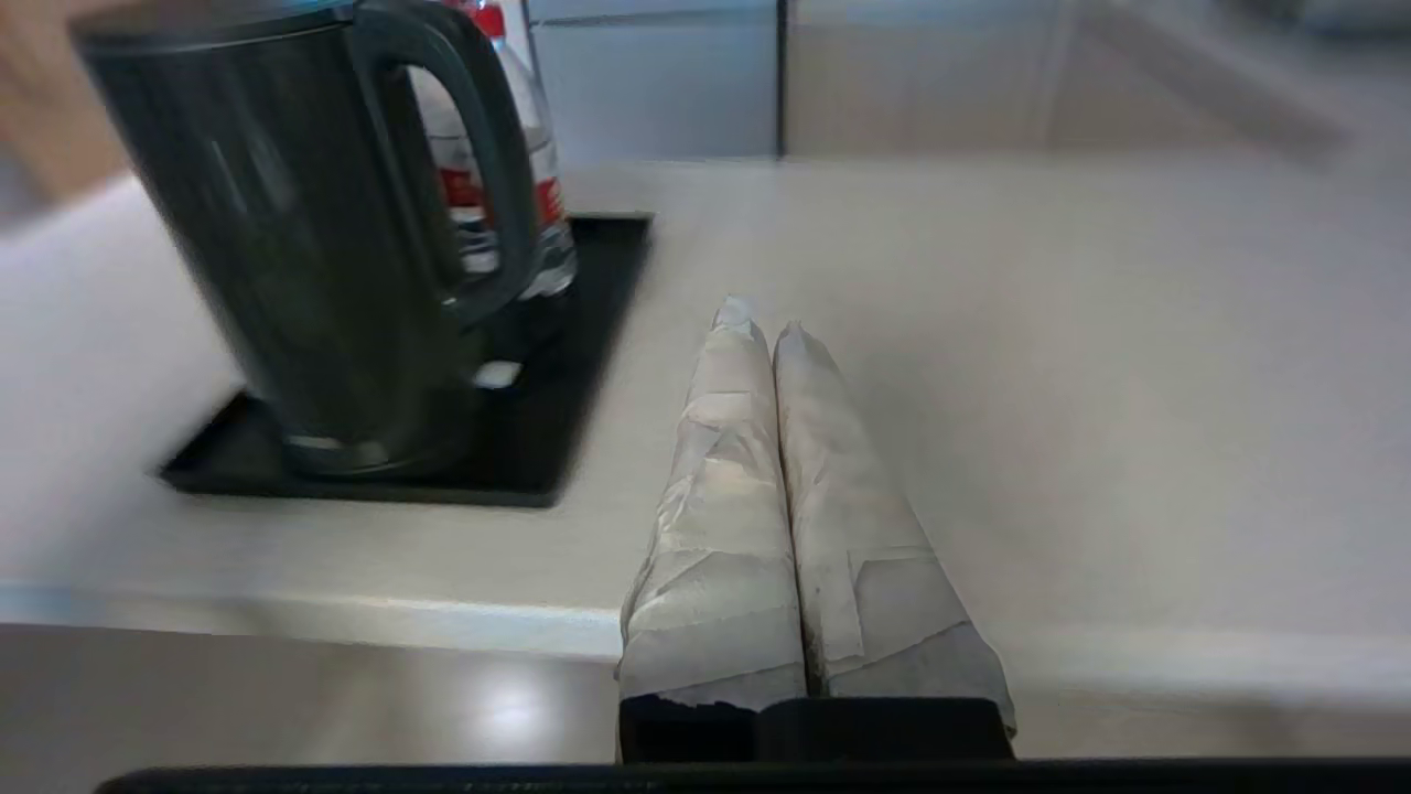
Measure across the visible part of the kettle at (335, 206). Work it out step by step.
Actual span ≈ 17.6 cm
Endpoints: (192, 276), (517, 118)
Apparent span = √((517 − 192)² + (276 − 118)²) = 361 px
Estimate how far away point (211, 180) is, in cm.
30.2
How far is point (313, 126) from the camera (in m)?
0.30
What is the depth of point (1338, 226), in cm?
60.9
